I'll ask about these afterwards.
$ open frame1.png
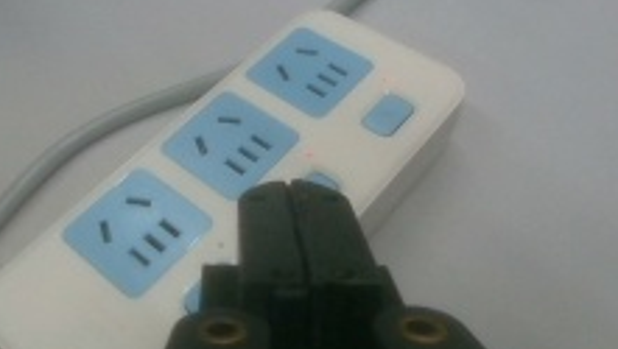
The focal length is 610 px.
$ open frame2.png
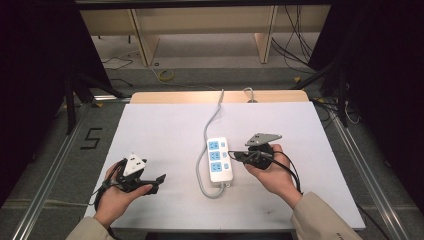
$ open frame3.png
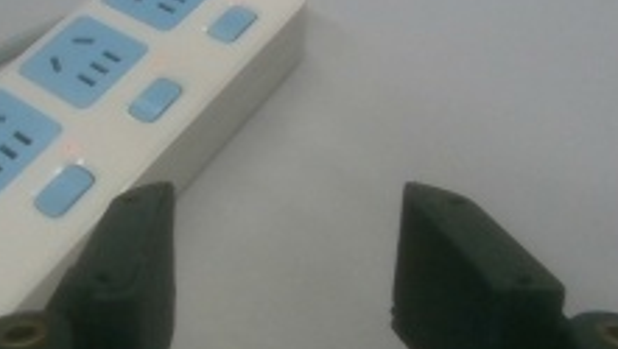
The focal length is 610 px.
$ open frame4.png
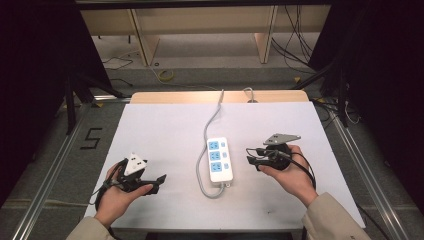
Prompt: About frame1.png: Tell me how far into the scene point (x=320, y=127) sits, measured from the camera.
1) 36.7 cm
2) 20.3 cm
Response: 2

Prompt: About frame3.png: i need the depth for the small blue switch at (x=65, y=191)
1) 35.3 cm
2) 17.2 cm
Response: 2

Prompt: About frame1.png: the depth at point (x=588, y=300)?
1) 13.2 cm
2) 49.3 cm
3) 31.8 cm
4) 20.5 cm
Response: 4

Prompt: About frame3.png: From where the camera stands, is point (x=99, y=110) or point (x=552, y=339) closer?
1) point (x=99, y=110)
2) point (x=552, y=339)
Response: 2

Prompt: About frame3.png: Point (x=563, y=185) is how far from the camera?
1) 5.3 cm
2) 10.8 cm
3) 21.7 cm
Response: 3

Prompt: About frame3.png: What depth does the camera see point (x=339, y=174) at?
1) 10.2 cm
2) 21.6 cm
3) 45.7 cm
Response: 2

